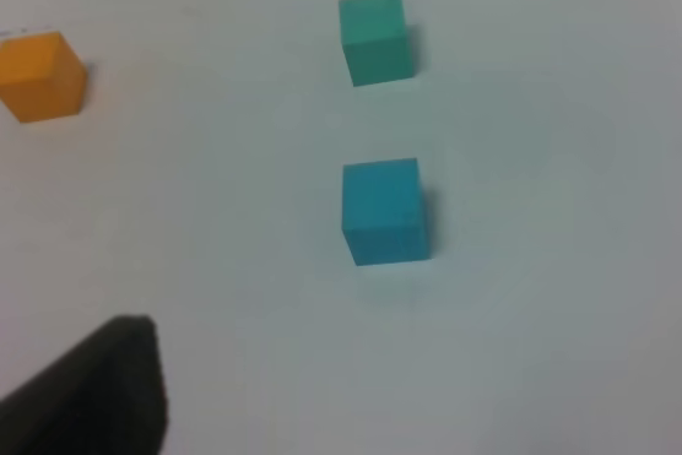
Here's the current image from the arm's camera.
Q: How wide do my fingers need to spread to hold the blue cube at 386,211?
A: 4.2 centimetres.
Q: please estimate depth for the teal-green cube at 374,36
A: 45.5 centimetres.
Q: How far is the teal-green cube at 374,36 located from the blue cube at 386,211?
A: 13.3 centimetres.
